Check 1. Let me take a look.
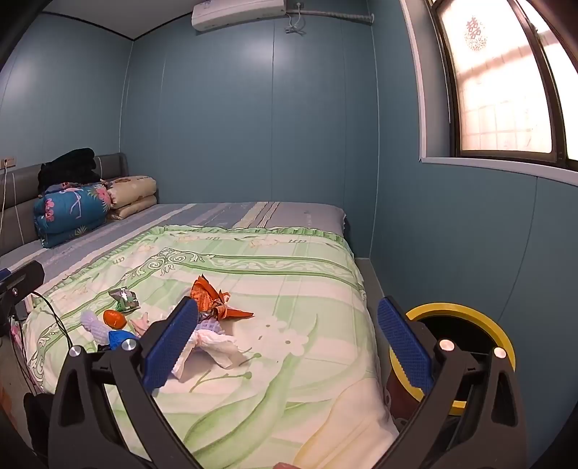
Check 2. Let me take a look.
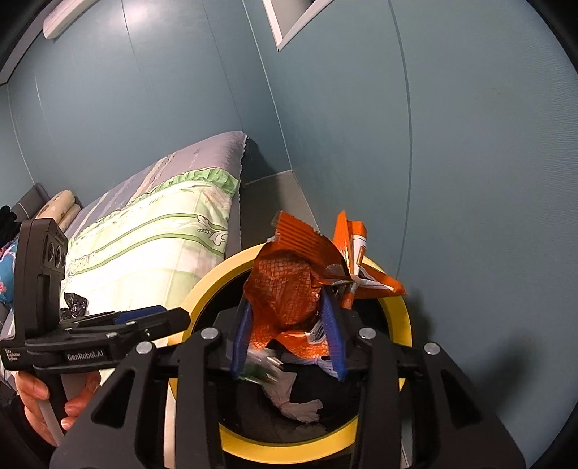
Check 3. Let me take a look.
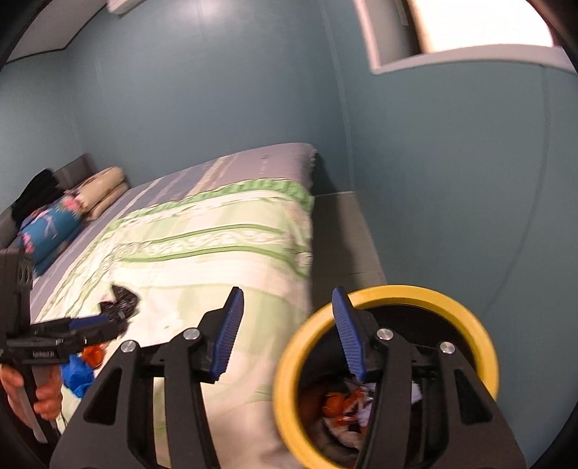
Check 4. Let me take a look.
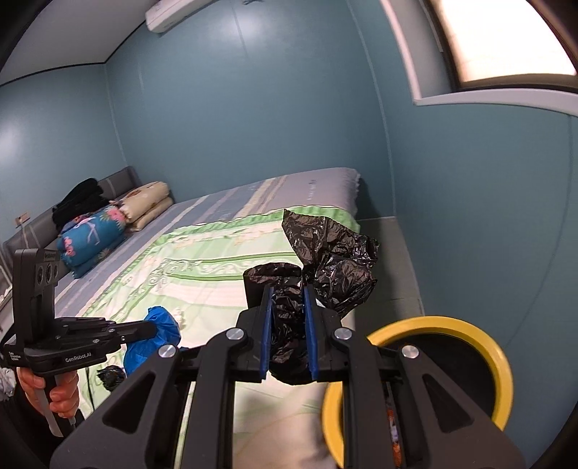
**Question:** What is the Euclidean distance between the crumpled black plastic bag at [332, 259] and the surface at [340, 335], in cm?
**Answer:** 7.6

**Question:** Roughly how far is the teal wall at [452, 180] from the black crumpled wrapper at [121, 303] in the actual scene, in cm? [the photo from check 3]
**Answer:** 71.1

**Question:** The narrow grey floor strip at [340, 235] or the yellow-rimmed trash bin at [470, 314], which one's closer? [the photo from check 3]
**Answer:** yellow-rimmed trash bin

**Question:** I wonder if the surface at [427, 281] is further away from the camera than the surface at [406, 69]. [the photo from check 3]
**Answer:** yes

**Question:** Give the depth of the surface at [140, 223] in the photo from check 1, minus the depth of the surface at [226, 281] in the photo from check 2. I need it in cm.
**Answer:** 102.2

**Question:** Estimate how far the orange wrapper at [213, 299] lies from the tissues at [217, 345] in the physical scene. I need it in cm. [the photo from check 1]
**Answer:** 11.6

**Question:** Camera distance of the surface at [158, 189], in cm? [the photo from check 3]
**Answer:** 136.1

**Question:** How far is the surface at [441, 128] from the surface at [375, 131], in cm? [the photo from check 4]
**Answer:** 101.8

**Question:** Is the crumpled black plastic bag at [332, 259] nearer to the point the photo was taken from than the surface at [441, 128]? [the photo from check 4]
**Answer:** yes

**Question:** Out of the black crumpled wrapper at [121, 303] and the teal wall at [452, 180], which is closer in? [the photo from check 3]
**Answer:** teal wall

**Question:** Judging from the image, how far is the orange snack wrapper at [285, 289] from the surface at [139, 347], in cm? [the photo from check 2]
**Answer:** 7.7

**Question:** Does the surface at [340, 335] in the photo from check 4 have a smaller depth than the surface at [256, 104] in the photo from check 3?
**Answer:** yes

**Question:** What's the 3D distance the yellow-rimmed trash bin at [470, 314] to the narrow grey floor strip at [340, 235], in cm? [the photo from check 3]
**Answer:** 109.2

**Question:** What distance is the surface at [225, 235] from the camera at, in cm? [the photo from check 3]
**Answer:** 51.5

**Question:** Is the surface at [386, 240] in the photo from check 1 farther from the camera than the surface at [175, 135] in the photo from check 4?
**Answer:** no

